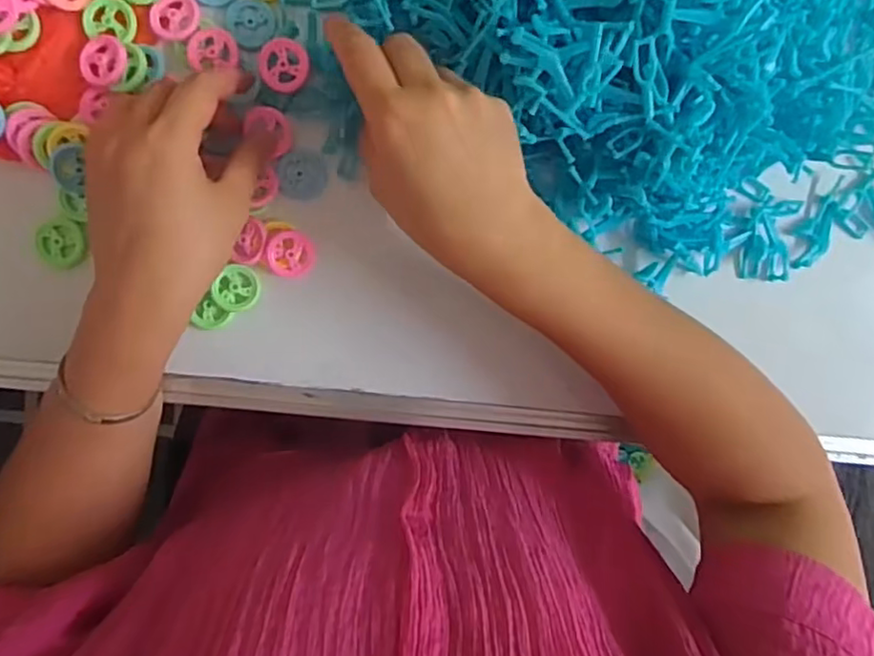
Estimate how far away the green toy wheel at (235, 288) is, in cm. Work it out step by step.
Edge pixels: (210, 288), (261, 288)
Real size ≈ 3.1 cm
Apparent size = 261 - 210 = 51 px
Focal length ≈ 640 px
Depth = focal length * real size / apparent size = 640 * 3.1 / 51 = 38.9 cm
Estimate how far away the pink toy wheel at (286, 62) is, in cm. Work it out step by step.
Edge pixels: (283, 37), (283, 94)
Real size ≈ 3.4 cm
Apparent size = 94 - 37 = 57 px
Depth = focal length * real size / apparent size = 640 * 3.4 / 57 = 38.2 cm
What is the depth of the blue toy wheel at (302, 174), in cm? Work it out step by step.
Edge pixels: (277, 174), (328, 174)
Real size ≈ 3.2 cm
Apparent size = 328 - 277 = 51 px
Depth = focal length * real size / apparent size = 640 * 3.2 / 51 = 40.2 cm
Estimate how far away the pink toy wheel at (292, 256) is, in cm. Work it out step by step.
Edge pixels: (264, 253), (314, 253)
Real size ≈ 3.1 cm
Apparent size = 314 - 264 = 50 px
Depth = focal length * real size / apparent size = 640 * 3.1 / 50 = 39.7 cm
